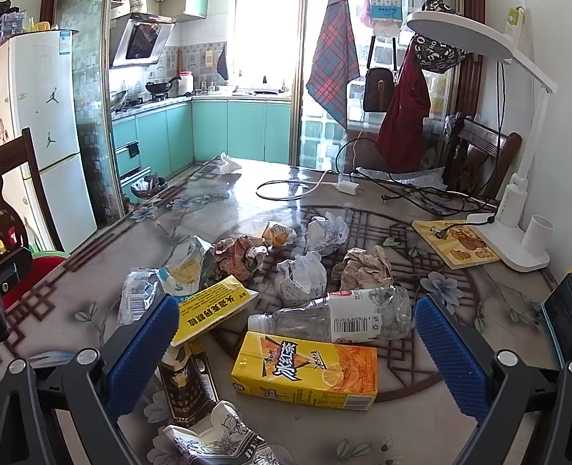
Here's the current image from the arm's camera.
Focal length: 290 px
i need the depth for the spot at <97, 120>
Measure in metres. 1.53 metres.
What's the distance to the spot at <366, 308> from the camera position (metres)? 0.28 metres.
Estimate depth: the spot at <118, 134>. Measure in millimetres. 1862 millimetres.
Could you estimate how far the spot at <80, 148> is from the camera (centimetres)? 168 centimetres.
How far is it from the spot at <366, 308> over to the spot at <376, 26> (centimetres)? 106 centimetres.
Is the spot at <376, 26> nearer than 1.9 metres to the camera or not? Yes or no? Yes.
